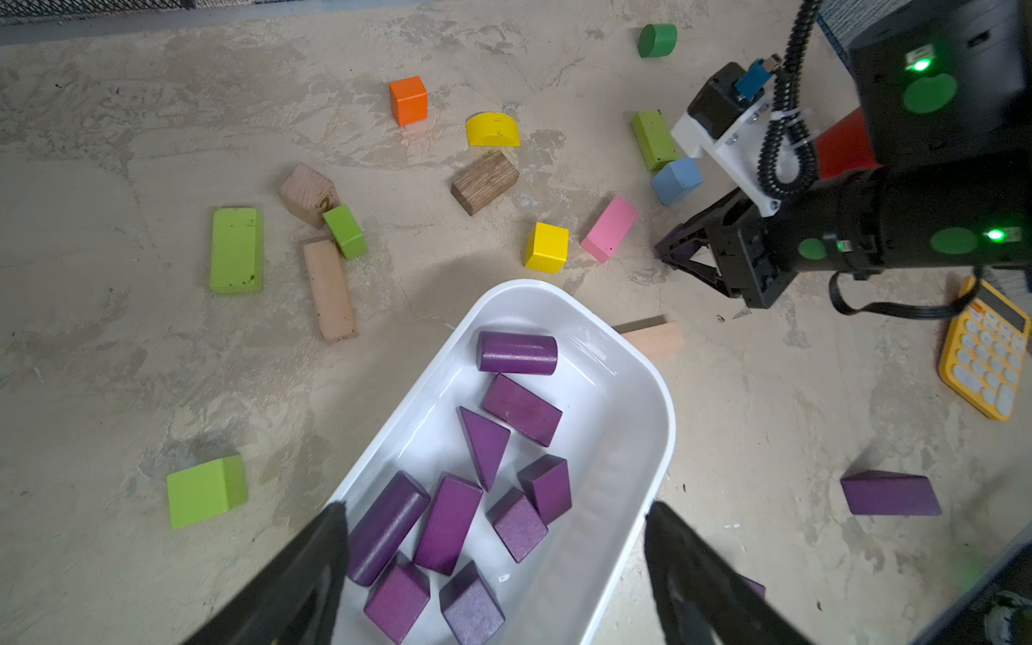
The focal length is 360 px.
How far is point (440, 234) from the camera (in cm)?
31.5
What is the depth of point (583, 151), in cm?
36.9
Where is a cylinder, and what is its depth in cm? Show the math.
Location: (516, 351)
Endpoints: (477, 350), (557, 357)
Size in the image = sqrt((557 - 477)^2 + (357 - 350)^2) = 80 px
Actual size ≈ 6.1 cm
Depth = focal length * actual size / size in the image = 360 * 6.1 / 80 = 27.4 cm
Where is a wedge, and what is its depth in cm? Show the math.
Location: (484, 444)
Endpoints: (469, 450), (509, 438)
Size in the image = sqrt((509 - 469)^2 + (450 - 438)^2) = 42 px
Actual size ≈ 2.8 cm
Depth = focal length * actual size / size in the image = 360 * 2.8 / 42 = 24.0 cm
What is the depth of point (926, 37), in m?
0.152
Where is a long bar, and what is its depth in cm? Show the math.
Location: (385, 527)
Endpoints: (364, 515), (400, 543)
Size in the image = sqrt((400 - 364)^2 + (543 - 515)^2) = 46 px
Actual size ≈ 2.8 cm
Depth = focal length * actual size / size in the image = 360 * 2.8 / 46 = 21.9 cm
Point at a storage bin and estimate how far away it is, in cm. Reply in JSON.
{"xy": [642, 391], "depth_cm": 26.3}
